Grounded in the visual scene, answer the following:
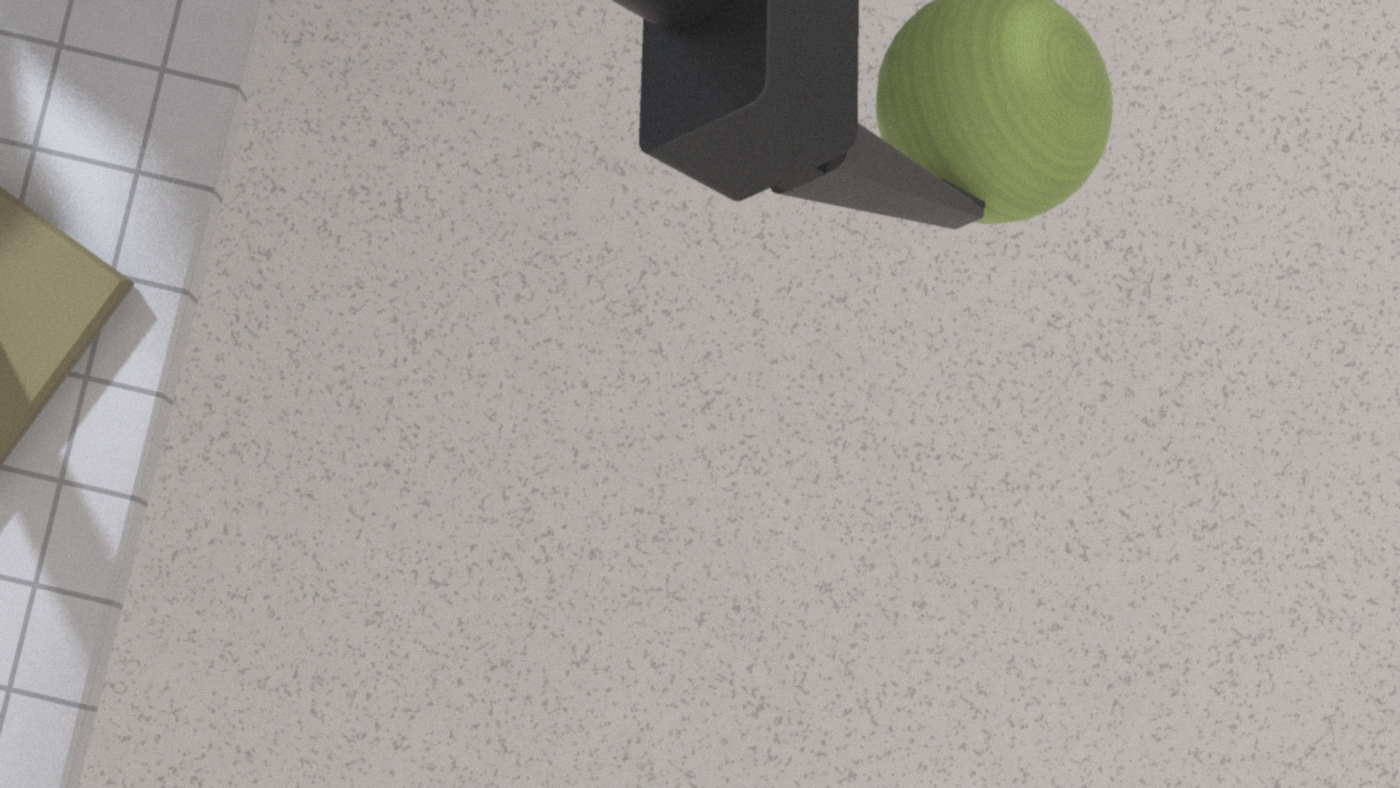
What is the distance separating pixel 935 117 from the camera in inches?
51.55

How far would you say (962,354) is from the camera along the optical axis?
2171mm

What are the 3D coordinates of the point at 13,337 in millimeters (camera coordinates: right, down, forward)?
(-207, -17, 1415)

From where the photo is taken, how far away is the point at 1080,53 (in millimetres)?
1320

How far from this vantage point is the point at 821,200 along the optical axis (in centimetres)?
128.7

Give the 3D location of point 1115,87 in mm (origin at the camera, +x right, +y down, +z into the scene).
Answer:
(193, -142, 2183)

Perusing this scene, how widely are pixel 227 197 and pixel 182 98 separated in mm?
743

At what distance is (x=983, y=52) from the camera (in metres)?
1.307

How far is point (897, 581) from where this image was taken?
216.2 cm

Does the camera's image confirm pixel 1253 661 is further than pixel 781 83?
Yes

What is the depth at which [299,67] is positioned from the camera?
218.3cm

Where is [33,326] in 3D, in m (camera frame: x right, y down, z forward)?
(-0.201, -0.020, 1.415)

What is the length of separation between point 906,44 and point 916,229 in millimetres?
856

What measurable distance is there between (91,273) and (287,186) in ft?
2.504

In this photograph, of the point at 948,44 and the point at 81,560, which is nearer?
the point at 948,44

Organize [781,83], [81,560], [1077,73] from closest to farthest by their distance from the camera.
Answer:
[781,83], [1077,73], [81,560]

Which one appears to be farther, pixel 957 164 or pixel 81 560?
pixel 81 560

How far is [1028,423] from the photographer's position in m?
2.168

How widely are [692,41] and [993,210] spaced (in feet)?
0.375

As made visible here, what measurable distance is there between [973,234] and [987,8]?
2.831 feet

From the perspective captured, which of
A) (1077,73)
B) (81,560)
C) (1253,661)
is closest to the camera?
(1077,73)

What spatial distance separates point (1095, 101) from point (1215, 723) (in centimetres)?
87.6

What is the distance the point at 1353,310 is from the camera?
217.3 centimetres
